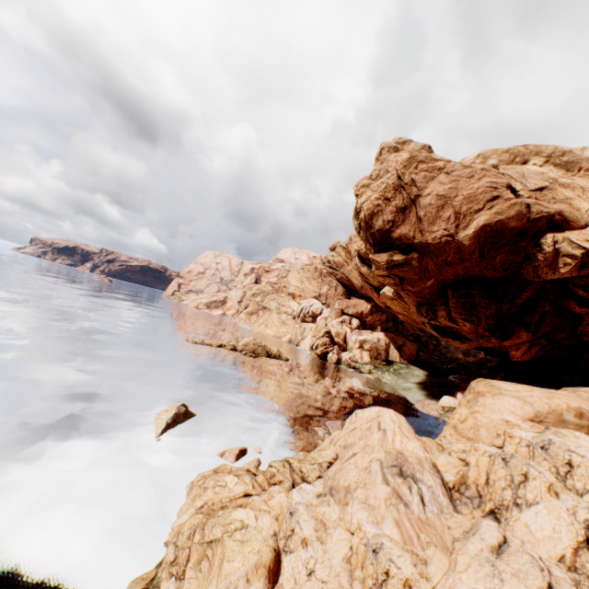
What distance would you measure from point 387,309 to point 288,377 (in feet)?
149

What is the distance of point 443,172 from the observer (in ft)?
118

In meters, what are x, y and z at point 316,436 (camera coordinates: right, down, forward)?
(1.37, 8.99, 18.62)

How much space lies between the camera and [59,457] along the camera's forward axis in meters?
12.3

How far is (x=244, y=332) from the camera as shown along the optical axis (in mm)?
75938

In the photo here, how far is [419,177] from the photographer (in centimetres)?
3622

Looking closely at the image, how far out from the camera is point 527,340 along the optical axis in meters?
37.0

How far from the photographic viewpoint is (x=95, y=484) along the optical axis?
37.5ft

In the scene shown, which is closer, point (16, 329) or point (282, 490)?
point (282, 490)

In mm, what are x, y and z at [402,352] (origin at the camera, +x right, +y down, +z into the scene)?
(25910, 13782, 70562)

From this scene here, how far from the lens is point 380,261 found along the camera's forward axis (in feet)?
132

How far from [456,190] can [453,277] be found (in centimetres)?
1113

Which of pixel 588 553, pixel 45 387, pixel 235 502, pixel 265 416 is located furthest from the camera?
pixel 265 416

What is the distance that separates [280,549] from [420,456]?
177 inches

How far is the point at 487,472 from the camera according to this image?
821cm

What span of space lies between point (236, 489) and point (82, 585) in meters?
4.41

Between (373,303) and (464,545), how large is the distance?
74007 millimetres

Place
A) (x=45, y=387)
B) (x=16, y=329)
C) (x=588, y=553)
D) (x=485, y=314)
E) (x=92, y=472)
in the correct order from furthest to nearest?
(x=485, y=314) → (x=16, y=329) → (x=45, y=387) → (x=92, y=472) → (x=588, y=553)

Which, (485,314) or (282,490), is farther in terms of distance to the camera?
(485,314)

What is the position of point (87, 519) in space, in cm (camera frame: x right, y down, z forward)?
(-690, 752, 984)

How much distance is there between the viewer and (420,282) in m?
40.2

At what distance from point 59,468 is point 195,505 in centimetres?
665

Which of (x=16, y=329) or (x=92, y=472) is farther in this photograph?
(x=16, y=329)
